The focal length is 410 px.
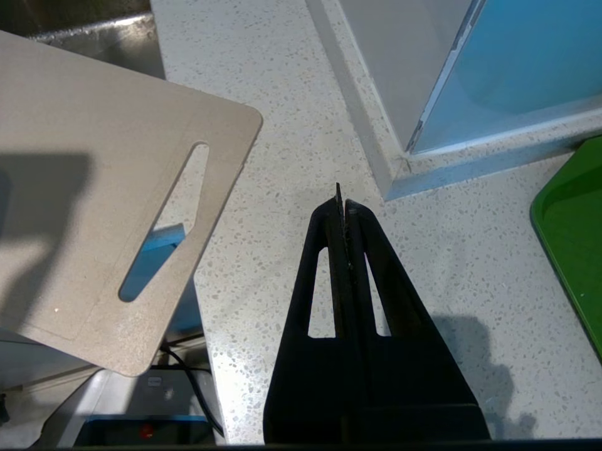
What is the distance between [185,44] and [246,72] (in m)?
0.083

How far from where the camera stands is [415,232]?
0.355 metres

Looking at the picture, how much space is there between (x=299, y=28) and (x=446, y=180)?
0.769ft

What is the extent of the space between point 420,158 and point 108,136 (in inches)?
10.98

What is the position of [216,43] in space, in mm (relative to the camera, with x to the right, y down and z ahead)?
(-92, -198, 434)

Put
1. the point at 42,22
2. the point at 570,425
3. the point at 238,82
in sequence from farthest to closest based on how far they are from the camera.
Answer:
1. the point at 42,22
2. the point at 238,82
3. the point at 570,425

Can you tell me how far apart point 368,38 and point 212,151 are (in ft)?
0.562

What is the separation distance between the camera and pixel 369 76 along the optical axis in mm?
363

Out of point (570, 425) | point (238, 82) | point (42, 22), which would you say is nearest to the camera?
point (570, 425)

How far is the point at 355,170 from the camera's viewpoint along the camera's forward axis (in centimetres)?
36.6

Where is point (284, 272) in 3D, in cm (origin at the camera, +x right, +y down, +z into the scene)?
(-1.4, 3.8, 33.0)

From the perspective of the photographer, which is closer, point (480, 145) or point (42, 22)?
point (480, 145)

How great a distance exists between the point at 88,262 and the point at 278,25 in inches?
12.43

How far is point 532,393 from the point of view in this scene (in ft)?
0.997

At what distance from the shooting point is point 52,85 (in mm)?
373

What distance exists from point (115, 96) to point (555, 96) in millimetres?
390

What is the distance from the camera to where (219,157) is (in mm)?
364

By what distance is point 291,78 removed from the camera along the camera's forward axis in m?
0.408

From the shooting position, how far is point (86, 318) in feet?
0.998

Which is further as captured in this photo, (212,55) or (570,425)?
(212,55)

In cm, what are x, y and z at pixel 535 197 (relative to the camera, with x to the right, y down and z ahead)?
(22.1, -2.6, 37.2)

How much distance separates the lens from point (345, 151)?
373 mm

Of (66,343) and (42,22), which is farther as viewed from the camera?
(42,22)
